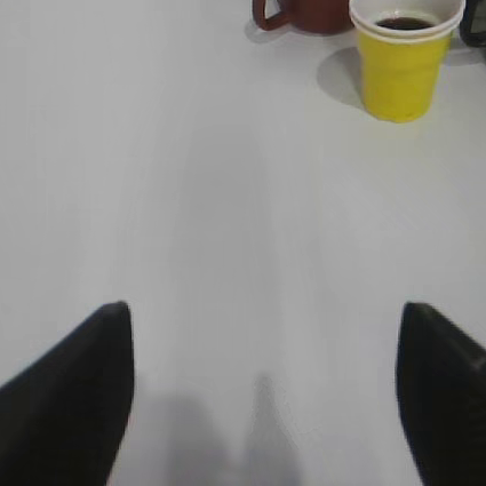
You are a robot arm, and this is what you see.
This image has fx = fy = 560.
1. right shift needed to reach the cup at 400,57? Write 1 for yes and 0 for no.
1
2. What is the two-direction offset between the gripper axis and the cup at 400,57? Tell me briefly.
You'd move 9.2 cm to the right and 2.4 cm up.
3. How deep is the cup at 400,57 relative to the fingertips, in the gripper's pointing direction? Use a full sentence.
Depth-wise, along the approach, the cup at 400,57 lies in front of the fingers by 26.5 cm.
